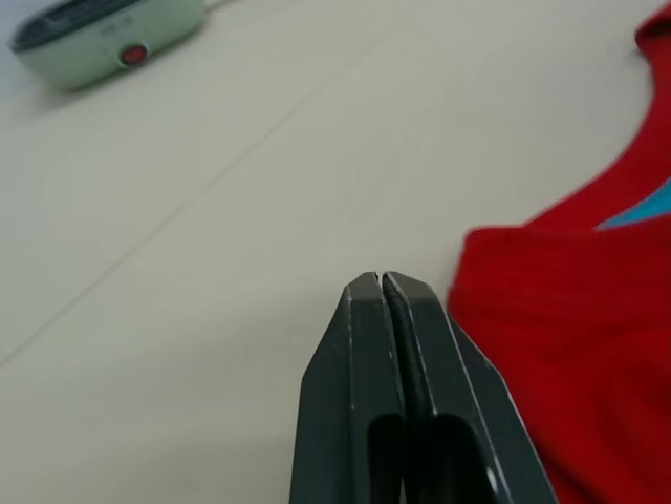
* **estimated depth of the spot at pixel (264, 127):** 242 millimetres.
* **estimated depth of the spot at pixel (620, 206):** 116 millimetres.
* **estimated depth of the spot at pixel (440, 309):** 73 millimetres.
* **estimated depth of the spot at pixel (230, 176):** 214 millimetres.
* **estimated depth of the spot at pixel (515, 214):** 128 millimetres.
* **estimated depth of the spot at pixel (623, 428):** 78 millimetres.
